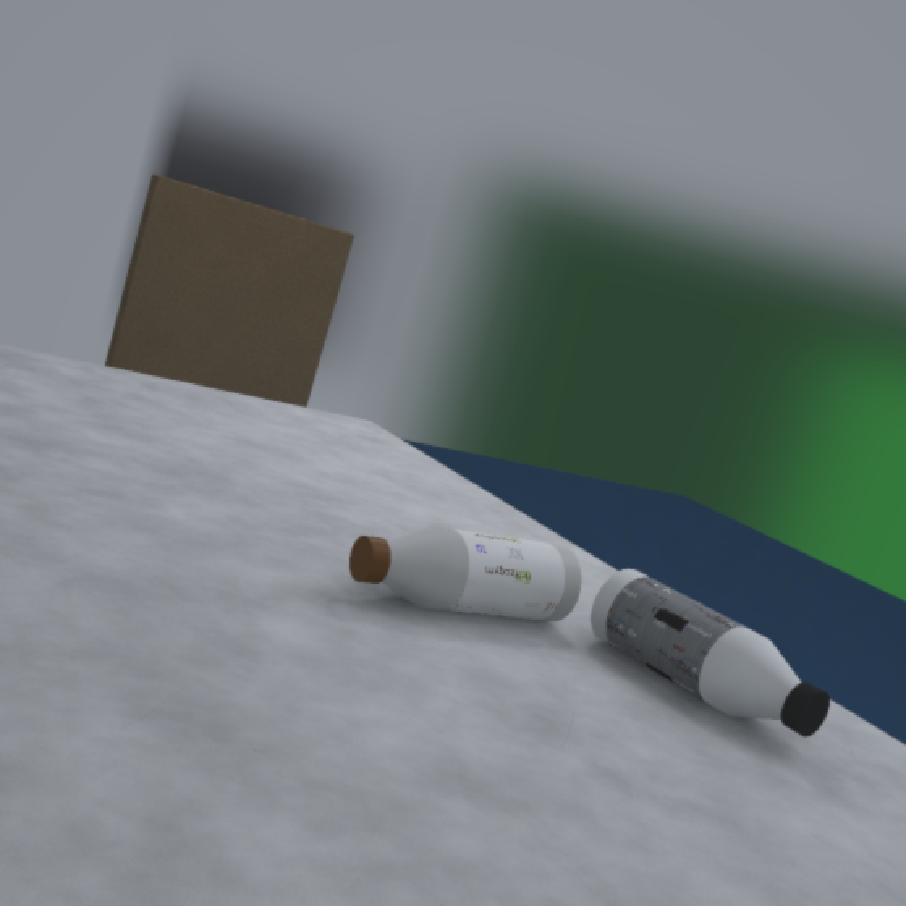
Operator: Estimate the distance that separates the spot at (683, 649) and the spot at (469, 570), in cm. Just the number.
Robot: 14.5
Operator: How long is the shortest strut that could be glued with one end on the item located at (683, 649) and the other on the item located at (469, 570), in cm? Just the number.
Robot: 1.1
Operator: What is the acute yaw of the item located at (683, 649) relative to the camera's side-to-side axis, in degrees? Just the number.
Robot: 51
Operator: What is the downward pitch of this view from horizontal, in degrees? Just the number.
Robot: 9
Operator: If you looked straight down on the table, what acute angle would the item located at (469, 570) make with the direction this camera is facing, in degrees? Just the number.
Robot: 56
